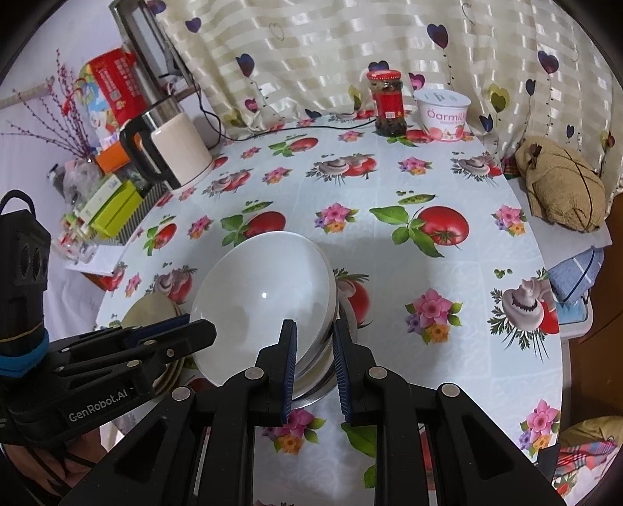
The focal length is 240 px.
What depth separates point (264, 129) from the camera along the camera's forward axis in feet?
1.977

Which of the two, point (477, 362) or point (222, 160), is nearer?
point (477, 362)

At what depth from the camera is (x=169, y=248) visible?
0.394 metres

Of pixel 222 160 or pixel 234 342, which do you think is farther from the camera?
pixel 222 160

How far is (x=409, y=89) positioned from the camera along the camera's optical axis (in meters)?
0.412

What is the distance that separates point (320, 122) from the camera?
0.532m

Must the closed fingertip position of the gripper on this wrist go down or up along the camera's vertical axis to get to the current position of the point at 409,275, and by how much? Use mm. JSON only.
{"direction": "up", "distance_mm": 25}

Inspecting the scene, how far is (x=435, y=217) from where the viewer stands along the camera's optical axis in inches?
10.60

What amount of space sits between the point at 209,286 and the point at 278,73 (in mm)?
517

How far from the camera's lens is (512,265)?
7.89 inches

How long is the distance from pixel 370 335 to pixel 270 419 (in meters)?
0.165

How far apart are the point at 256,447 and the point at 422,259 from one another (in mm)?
259

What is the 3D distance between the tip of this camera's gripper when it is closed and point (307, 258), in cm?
5.2

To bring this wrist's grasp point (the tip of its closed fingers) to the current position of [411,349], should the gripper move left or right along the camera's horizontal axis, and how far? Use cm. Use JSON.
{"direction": "right", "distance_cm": 9.0}

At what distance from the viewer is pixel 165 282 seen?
0.342m

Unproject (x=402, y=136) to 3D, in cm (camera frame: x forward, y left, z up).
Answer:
(40.6, -18.4, 25.9)

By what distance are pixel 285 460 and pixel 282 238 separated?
0.644ft

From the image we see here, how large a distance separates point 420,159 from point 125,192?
701 millimetres

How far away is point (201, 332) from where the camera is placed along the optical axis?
0.140 metres

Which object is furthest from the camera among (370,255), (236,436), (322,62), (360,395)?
(322,62)

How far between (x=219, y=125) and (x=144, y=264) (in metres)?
0.447

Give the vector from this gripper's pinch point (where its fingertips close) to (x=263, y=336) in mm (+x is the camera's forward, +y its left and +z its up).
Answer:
(44, 37, -18)

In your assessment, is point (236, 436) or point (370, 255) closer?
point (236, 436)

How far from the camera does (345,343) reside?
99 mm

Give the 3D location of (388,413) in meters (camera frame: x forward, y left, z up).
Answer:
(0.058, -0.023, -0.044)

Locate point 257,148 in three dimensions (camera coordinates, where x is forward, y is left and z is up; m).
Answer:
(0.535, 0.132, 0.289)

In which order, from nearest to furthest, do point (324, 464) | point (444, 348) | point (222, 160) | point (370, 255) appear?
1. point (324, 464)
2. point (444, 348)
3. point (370, 255)
4. point (222, 160)
